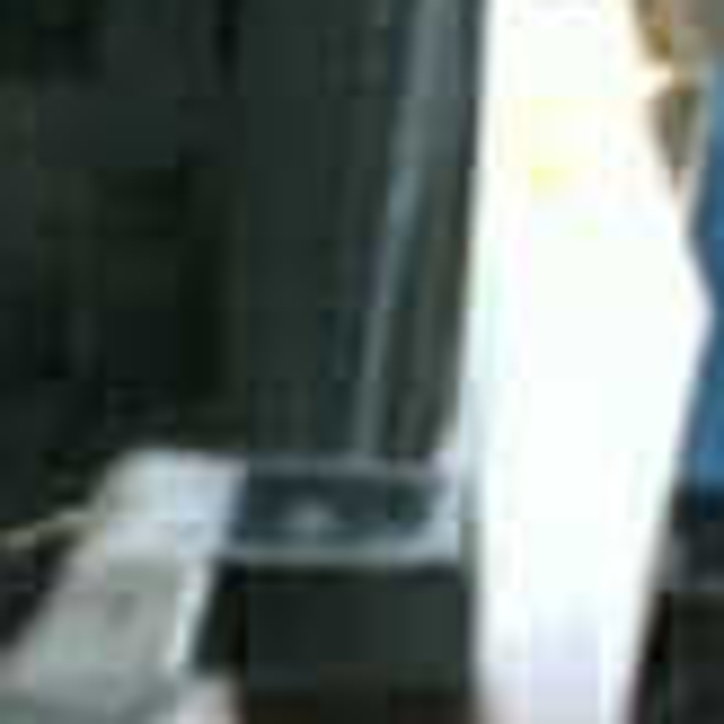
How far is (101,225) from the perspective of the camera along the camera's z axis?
1.413ft

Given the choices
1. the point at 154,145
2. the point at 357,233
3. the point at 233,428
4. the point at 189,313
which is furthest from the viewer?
the point at 189,313

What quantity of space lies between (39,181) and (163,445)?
0.417 ft

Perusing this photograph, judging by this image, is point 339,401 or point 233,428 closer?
point 339,401

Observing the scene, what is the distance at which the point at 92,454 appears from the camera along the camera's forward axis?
48.7 centimetres

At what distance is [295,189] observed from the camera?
0.220m

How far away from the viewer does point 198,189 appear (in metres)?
0.443

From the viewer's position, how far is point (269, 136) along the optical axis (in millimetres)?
227

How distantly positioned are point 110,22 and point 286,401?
190 millimetres

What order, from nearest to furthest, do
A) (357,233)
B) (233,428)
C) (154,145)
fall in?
(357,233), (233,428), (154,145)

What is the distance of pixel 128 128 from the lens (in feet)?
1.362

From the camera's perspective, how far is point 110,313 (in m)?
0.453

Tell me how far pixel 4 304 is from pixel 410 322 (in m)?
0.263

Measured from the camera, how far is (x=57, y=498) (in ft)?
1.607

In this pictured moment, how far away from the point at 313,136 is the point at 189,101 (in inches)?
8.73

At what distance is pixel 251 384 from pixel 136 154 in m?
0.179

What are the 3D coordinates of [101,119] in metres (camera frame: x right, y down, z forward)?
(-0.077, -0.072, 0.409)

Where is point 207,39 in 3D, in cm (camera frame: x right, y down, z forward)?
(-4.6, -9.7, 41.2)

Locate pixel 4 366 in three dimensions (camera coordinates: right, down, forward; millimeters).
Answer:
(-114, 2, 441)

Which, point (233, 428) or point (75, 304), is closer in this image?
point (233, 428)

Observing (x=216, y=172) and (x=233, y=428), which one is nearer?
(x=233, y=428)

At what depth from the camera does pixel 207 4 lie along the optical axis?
40.5 centimetres

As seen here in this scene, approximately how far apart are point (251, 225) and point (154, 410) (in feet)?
0.845
